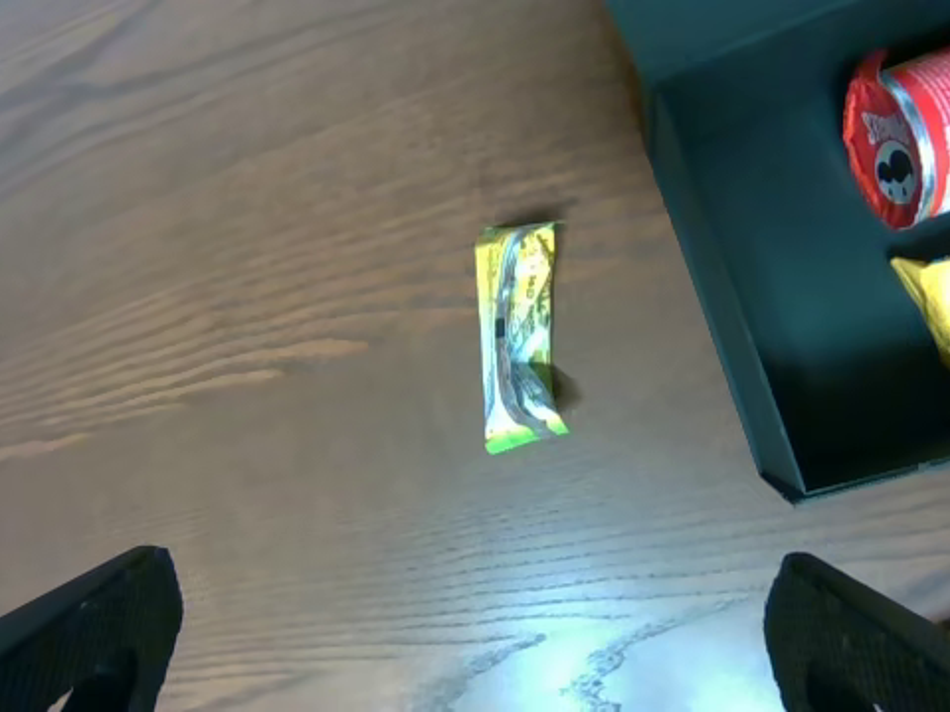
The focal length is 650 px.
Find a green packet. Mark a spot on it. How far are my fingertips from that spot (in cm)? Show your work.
Where the fingertips would meet: pixel (461, 583), depth ≈ 9.5 cm
Green packet: pixel (521, 337), depth ≈ 33.4 cm
Forward = object depth − fingertip depth = 33.4 − 9.5 = 23.9 cm
Right of the fingertips ≈ 2.9 cm
Down from the fingertips ≈ -4.4 cm
Distance = √(forward² + right² + down²) = √(23.9² + 2.9² + (-4.4)²) = 24.5 cm
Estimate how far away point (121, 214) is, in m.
0.444
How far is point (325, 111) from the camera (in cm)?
40.4
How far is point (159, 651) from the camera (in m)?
0.092
